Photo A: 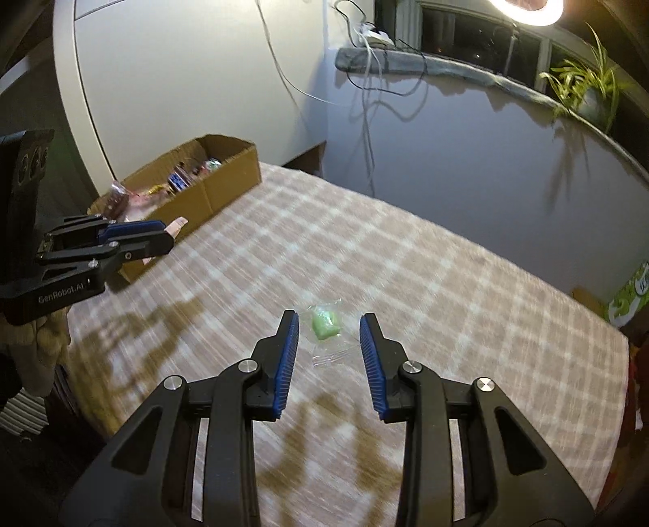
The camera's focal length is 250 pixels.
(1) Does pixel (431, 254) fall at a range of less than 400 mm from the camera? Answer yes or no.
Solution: Yes
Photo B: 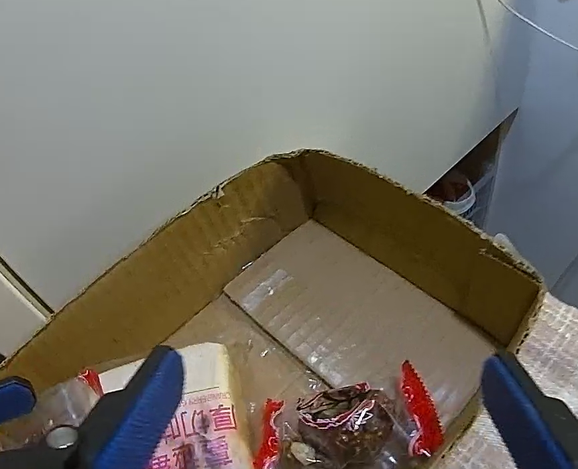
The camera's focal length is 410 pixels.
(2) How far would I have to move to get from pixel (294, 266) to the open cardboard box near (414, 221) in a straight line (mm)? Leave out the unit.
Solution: 84
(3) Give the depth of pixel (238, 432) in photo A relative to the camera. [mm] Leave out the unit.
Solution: 49
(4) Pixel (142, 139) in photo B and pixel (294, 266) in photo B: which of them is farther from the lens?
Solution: pixel (294, 266) in photo B
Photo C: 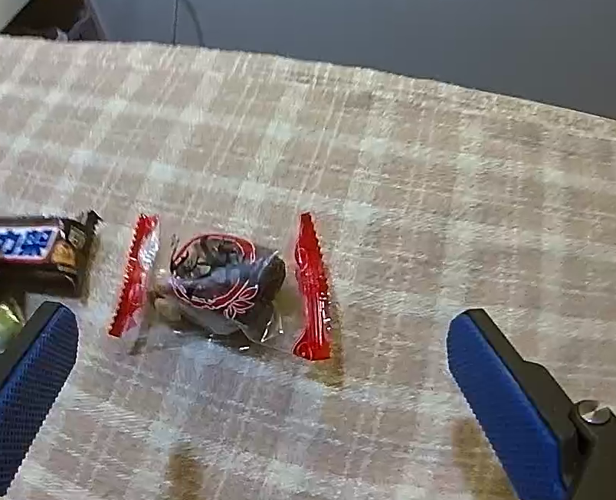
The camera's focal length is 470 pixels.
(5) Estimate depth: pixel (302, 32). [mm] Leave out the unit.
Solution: 688
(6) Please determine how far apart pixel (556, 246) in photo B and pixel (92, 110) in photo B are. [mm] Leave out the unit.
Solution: 734
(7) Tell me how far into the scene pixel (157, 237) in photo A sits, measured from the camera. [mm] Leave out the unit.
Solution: 150
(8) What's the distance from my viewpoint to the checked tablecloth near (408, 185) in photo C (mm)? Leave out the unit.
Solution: 215
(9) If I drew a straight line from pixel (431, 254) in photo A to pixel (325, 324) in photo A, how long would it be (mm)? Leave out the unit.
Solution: 182
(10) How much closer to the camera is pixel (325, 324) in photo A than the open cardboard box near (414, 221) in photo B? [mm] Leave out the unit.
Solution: 78
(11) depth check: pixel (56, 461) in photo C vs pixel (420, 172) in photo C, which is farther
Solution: pixel (420, 172) in photo C
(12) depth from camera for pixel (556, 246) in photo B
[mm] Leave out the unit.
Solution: 628
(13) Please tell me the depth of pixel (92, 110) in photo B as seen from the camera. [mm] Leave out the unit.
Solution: 187
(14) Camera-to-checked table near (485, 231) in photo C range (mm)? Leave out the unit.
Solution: 203
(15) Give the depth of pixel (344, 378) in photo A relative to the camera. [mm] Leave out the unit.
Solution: 178
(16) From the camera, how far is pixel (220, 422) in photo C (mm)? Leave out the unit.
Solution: 171
